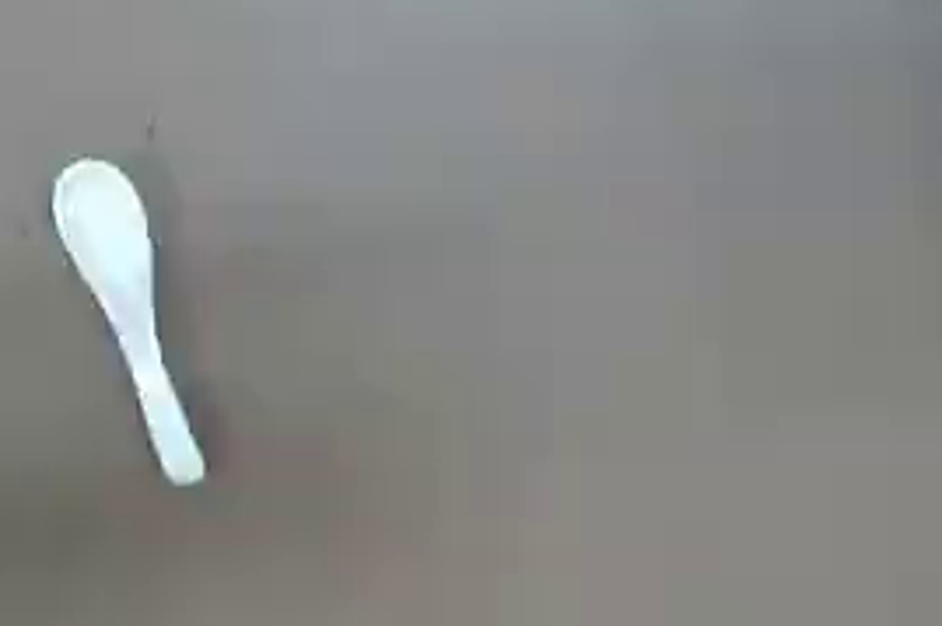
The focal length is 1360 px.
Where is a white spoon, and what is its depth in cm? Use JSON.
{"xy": [99, 218], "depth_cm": 56.0}
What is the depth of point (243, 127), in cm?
57.4
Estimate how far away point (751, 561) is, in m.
0.601
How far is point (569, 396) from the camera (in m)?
0.590
